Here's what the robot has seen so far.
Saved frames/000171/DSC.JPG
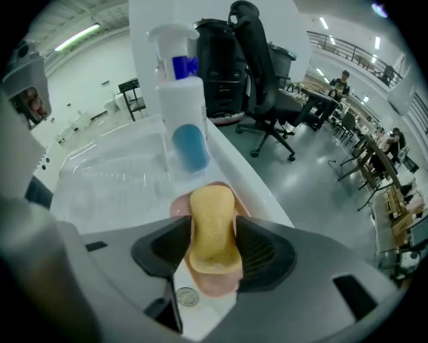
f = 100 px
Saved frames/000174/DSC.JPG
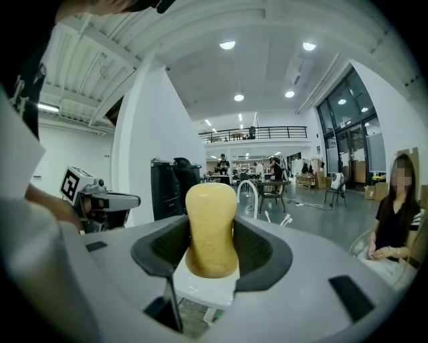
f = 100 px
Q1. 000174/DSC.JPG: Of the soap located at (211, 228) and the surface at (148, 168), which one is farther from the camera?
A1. the surface at (148, 168)

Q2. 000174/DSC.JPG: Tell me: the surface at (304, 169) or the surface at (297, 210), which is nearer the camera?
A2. the surface at (297, 210)

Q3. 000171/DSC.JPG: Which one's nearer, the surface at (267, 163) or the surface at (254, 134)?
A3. the surface at (267, 163)

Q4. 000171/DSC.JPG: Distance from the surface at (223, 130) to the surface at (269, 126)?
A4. ~476 millimetres

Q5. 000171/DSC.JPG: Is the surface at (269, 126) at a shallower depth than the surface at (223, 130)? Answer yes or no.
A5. yes

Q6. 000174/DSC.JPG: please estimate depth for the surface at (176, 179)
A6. ~1573 millimetres

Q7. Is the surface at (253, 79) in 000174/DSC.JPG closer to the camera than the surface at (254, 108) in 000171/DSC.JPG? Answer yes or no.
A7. no

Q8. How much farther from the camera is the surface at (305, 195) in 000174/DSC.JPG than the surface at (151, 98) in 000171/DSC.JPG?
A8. 2129 millimetres

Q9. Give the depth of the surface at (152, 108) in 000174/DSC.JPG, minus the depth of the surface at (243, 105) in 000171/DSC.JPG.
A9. -234 millimetres

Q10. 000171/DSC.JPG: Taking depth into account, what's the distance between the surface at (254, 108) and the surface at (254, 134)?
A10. ~444 millimetres

